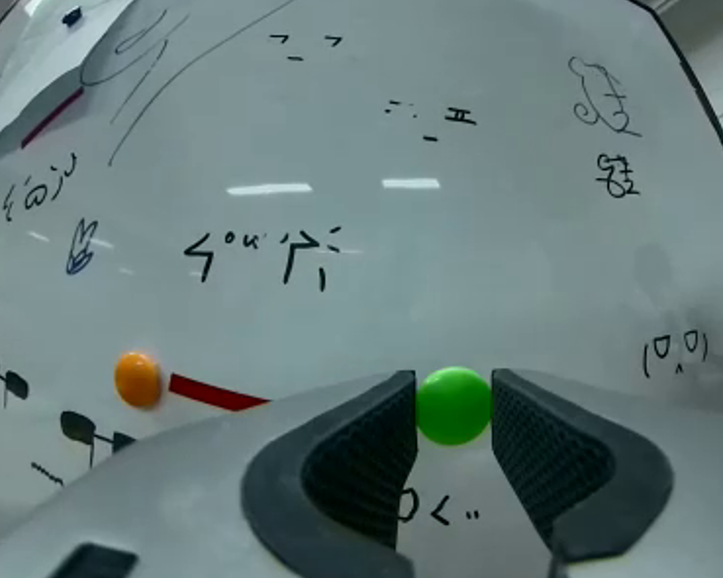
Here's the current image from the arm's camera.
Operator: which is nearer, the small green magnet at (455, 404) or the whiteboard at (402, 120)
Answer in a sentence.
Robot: The small green magnet is nearer.
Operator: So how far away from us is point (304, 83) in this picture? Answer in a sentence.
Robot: The camera is 187 millimeters from point (304, 83).
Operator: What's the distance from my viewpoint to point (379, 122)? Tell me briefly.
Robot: Roughly 182 millimeters from the viewpoint.
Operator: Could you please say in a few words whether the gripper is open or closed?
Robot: Partly closed, around an object
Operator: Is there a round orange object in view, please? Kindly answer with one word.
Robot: Yes
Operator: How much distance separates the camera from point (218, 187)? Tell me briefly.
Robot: Close to 178 millimeters.
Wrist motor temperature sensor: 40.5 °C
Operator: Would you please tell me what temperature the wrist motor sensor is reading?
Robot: The wrist motor temperature sensor reads 40.5 °C.
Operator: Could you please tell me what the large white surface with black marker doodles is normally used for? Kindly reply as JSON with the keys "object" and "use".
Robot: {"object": "whiteboard", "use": "writing and drawing with erasable markers"}
